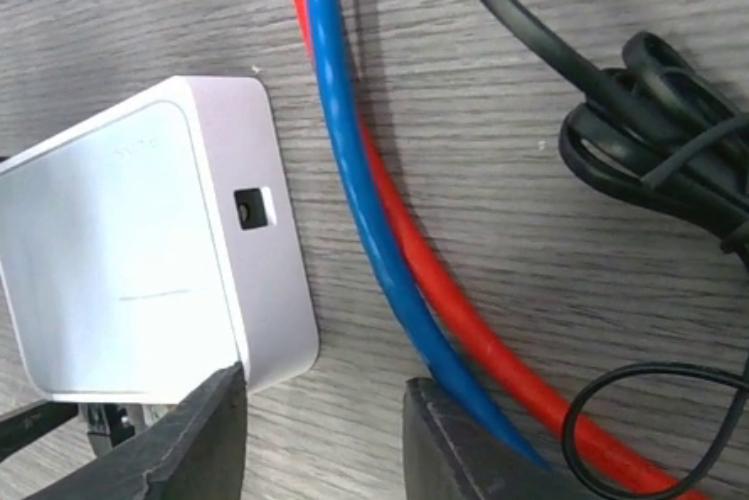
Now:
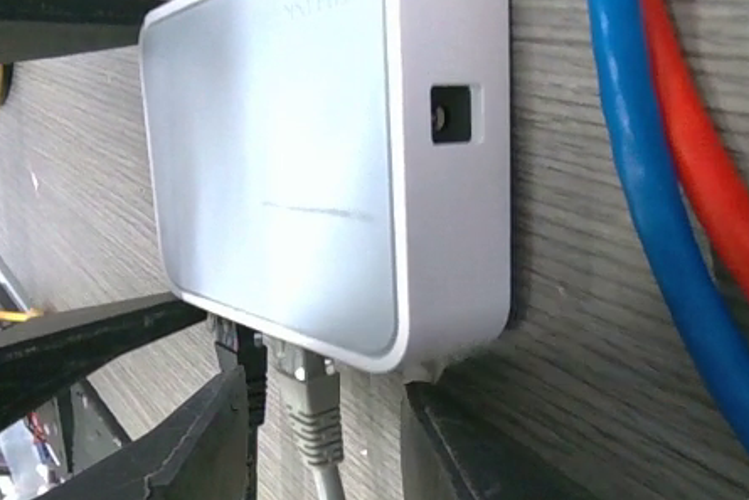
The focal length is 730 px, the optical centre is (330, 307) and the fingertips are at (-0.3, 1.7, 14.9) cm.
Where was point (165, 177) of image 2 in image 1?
[25, 303]
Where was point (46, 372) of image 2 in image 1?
out of view
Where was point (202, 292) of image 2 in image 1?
[74, 388]
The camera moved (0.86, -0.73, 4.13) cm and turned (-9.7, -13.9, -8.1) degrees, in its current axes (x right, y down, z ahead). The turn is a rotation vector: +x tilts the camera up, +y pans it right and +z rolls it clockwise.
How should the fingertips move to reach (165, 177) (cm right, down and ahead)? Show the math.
Match in image 1: (25, 303)
Lens distortion: small
With the camera's turn undone = (25, 303) rotated by (9.7, 13.9, 8.1) degrees = (225, 153)
Disparity in x = 225 − 165 = 60 px
Pixels from centre = 225 − 330 = -105 px
Depth = (focal length × move right − pixels from centre × move ahead) ÷ disparity = (730 × 0.86 − (-105) × 4.13) ÷ 60 = (627.8 − (-433.65)) ÷ 60 = 1061.45 ÷ 60 = 17.7 cm
Right of the camera = (x − centre x) × depth ÷ focal length = (165 − 330) × 17.7 ÷ 730 = -4.0 cm
Down from the camera = (y − centre y) × depth ÷ focal length = (177 − 307) × 17.7 ÷ 730 = -3.2 cm
From the fingertips = (right, down, depth) − fingertips = (-4.0, -3.2, 17.7) − (-0.3, 1.7, 14.9) = (-3.7, -4.9, 2.8) cm
Between the fingers? no
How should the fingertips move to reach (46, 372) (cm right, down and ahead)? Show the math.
Match in image 1: out of view, so can't triangulate
Estimated depth ≈ 16.1 cm
Right of the camera = (x − centre x) × depth ÷ focal length = (46 − 330) × 16.1 ÷ 730 = -6.3 cm
Down from the camera = (y − centre y) × depth ÷ focal length = (372 − 307) × 16.1 ÷ 730 = 1.4 cm
From the fingertips = (right, down, depth) − fingertips = (-6.3, 1.4, 16.1) − (-0.3, 1.7, 14.9) = (-6.0, -0.3, 1.2) cm
Between the fingers? no
